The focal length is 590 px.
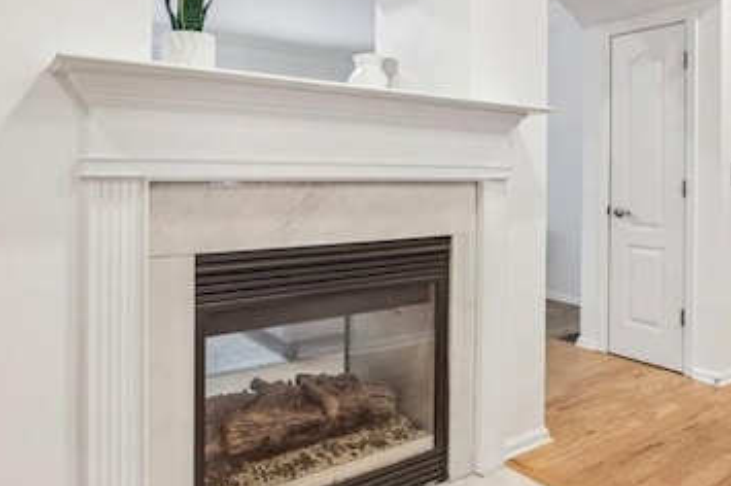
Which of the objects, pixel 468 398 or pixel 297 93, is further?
pixel 468 398

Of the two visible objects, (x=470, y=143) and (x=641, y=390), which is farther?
(x=641, y=390)

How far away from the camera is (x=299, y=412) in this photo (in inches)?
83.4

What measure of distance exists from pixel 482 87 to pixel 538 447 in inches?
58.9

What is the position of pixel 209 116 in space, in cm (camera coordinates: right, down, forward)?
(-42, -34, 153)

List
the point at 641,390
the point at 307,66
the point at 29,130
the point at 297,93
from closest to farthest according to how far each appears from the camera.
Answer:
the point at 29,130 < the point at 297,93 < the point at 641,390 < the point at 307,66

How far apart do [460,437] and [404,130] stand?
45.7 inches

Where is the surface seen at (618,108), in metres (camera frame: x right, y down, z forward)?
(1.61, -0.88, 3.77)

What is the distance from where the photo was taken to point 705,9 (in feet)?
10.7

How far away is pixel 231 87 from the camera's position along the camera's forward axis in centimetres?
152

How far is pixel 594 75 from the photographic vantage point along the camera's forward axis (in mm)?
3840

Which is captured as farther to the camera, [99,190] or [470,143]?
[470,143]

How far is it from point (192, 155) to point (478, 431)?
1499 millimetres

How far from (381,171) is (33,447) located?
1.22 m

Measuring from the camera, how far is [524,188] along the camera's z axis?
2.44m

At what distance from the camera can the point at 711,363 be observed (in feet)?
11.4

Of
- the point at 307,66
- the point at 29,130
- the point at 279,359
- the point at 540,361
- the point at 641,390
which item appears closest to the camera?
the point at 29,130

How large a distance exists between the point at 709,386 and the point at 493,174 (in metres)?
2.08

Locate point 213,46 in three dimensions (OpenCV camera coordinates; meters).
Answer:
(-0.45, -0.59, 1.66)

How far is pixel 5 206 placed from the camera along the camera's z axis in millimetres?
1341

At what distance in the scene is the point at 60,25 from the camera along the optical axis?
4.48 feet

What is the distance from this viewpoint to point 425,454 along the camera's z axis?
2.23m

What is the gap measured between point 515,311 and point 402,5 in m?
1.39
